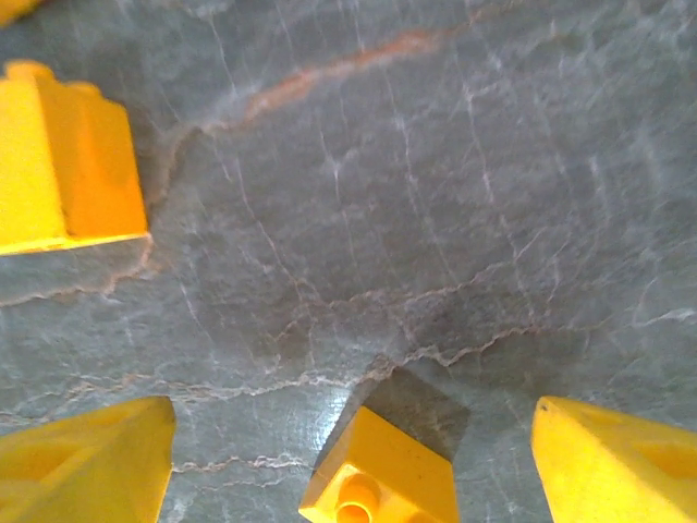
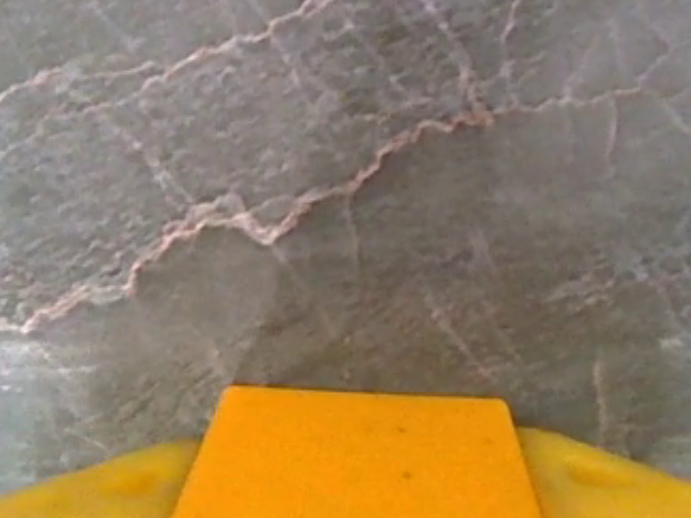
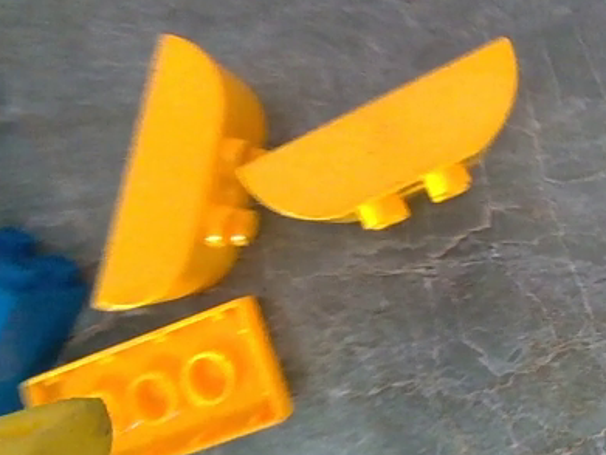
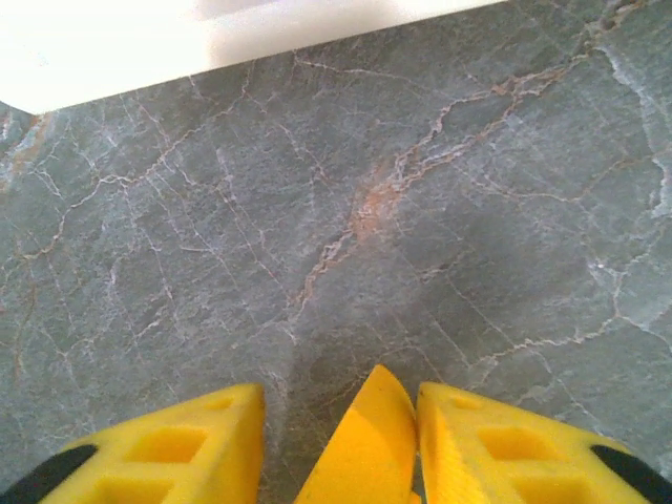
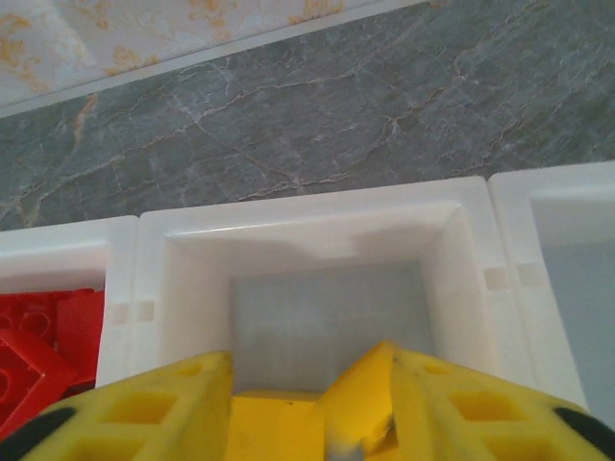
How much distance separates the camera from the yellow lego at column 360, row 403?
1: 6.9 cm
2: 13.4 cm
2
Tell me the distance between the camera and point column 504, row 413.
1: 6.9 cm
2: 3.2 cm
1
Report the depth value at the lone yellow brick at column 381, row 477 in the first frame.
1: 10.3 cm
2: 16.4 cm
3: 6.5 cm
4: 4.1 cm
1
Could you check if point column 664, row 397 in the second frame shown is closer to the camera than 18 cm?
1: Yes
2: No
1
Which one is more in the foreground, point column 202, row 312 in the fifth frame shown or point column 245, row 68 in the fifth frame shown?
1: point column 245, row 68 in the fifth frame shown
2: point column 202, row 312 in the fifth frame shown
2
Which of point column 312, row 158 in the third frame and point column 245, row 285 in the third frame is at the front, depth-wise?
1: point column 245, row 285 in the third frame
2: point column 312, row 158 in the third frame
2
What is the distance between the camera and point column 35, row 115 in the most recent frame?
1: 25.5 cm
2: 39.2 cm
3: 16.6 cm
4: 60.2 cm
1
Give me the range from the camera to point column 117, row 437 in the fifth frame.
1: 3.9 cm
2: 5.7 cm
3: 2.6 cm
2
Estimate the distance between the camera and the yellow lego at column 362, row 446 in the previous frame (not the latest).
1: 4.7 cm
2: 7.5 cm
2
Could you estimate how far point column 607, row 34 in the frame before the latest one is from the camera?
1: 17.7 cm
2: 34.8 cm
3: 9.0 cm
3
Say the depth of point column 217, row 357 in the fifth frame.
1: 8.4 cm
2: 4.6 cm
1
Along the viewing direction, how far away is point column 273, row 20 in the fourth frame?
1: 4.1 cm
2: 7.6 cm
2
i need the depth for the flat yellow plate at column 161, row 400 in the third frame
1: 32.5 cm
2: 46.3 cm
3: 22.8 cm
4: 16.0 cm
4
